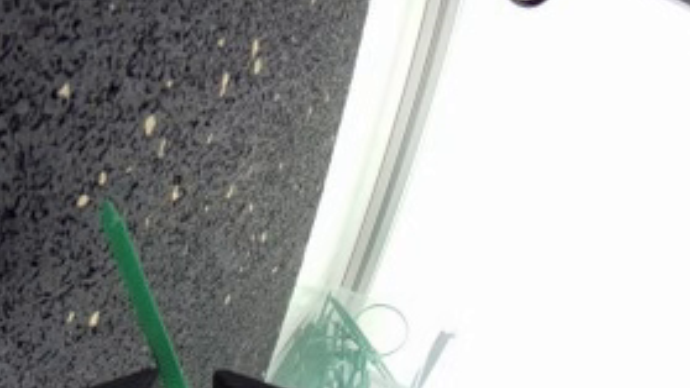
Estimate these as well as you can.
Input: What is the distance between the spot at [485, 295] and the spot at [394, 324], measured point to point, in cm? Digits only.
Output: 22.1
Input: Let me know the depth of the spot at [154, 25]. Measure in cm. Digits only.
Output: 12.0
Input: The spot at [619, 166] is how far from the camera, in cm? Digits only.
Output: 67.4
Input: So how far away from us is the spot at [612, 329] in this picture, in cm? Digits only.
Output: 74.6
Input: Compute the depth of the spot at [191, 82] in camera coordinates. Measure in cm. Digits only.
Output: 14.9
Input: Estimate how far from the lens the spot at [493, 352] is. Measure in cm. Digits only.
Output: 81.7
